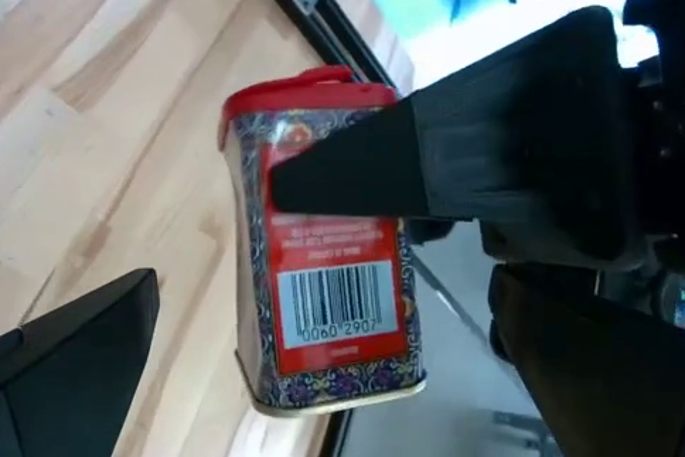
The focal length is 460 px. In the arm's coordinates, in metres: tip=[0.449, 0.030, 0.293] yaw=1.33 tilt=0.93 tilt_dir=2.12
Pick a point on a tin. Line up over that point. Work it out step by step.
Tin: at (330, 251)
Where the gripper would land: (318, 292)
Offset right in the image ~ 0.001 m
Offset up in the image ~ 0.011 m
Image right, in the arm's axes = (cos(yaw), sin(yaw)) = (cos(1.33), sin(1.33)) = (0.238, 0.971)
Image up, in the arm's axes = (-sin(yaw), cos(yaw)) = (-0.971, 0.238)
Move = offset right * image right + offset up * image up = 0.001 * (0.238, 0.971) + 0.011 * (-0.971, 0.238) = (-0.010, 0.004) m
Goal = tip + move = (0.449, 0.030) + (-0.010, 0.004) = (0.439, 0.034) m
Length of the move = sqrt((-0.010)**2 + 0.004**2) = 0.011 m
Lined up before moving (within 0.02 m)? 0.011 < 0.02, so yes
